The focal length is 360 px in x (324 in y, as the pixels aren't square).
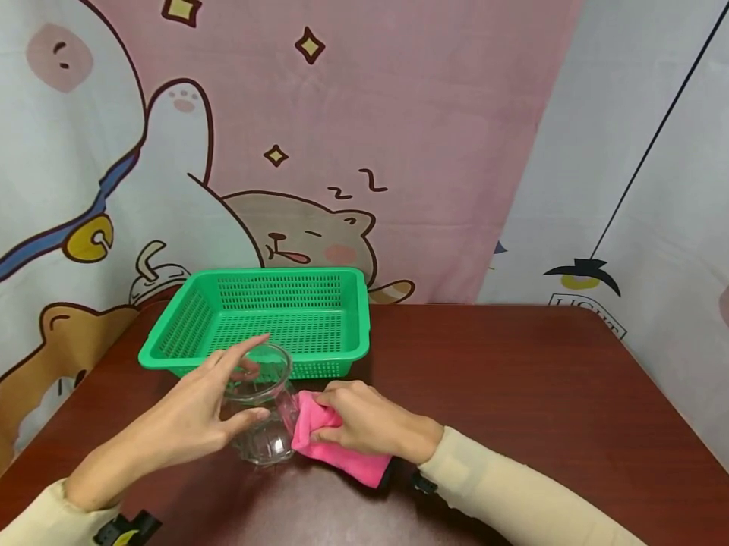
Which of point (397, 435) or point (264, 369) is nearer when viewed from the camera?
point (397, 435)

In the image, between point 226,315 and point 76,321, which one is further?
point 226,315

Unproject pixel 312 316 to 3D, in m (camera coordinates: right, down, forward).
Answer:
(-0.109, 0.103, 0.762)

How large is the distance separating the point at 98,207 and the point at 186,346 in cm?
29.3

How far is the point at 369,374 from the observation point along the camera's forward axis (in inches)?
25.03

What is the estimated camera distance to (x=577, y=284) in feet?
2.54

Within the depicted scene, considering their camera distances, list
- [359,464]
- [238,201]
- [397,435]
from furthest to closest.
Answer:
[238,201] > [359,464] > [397,435]

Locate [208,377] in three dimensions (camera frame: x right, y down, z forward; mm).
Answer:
(-169, 126, 392)

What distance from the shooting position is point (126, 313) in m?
0.73

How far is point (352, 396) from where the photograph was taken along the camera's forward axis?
0.45 meters

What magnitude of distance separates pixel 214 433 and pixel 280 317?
15.92 inches

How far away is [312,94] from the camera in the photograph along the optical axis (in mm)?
537

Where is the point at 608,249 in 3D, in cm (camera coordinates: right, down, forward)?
(50.1, -5.3, 71.6)

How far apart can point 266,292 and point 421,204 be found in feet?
1.23

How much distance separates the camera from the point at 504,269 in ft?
2.48

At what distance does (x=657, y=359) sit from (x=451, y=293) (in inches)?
15.52

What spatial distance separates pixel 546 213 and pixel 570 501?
1.680 feet

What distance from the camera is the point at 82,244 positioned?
1.854 feet

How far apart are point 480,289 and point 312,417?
1.575 ft

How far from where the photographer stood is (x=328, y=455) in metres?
0.48

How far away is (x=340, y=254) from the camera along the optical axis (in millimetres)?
735

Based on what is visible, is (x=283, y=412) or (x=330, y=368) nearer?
(x=283, y=412)

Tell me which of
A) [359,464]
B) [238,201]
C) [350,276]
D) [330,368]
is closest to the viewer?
[359,464]
